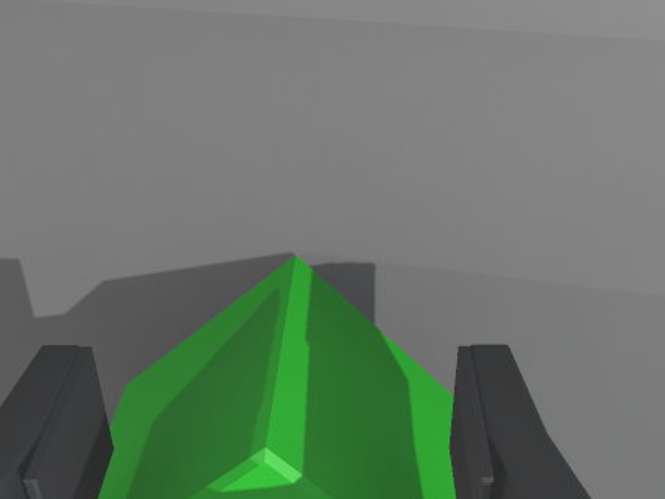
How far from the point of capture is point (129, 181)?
0.123 meters

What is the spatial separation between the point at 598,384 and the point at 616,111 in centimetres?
5.2

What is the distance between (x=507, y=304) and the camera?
0.132 metres

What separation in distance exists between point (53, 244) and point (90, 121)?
0.023m

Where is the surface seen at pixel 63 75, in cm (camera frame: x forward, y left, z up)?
(11.4, 3.8, 2.5)

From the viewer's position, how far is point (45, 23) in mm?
110

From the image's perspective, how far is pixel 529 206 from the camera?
0.122 metres

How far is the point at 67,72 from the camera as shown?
114 mm

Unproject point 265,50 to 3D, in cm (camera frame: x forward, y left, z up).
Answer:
(11.1, 0.9, 2.7)

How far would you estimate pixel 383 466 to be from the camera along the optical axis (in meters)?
0.112

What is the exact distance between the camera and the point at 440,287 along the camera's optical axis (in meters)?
0.131

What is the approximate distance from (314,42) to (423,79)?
0.016 meters

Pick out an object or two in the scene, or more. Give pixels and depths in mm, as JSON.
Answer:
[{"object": "block", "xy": [280, 448], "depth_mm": 97}, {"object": "tray", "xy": [387, 186], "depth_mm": 121}]

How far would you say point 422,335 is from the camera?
13.7cm

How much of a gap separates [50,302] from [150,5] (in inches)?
2.43
